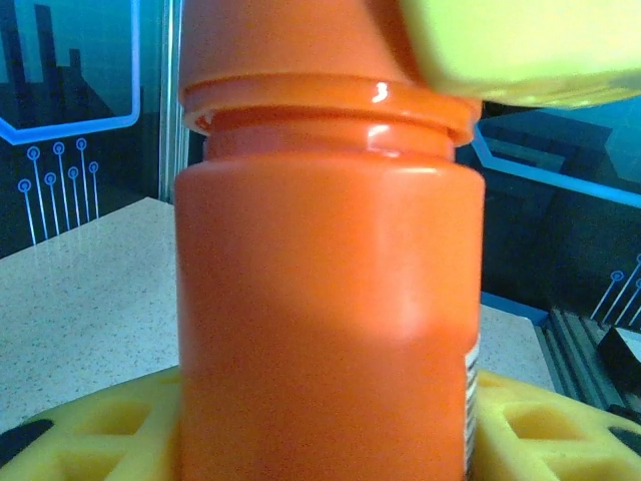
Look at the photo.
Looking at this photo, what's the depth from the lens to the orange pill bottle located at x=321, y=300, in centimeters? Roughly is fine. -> 5 centimeters
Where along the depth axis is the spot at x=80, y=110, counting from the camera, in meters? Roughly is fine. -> 0.54 meters
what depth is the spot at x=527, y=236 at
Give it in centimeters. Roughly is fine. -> 62 centimeters
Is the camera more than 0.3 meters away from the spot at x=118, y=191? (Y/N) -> Y
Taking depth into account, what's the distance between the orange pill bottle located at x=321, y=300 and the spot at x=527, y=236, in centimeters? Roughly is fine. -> 67 centimeters
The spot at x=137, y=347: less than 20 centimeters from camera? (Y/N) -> N
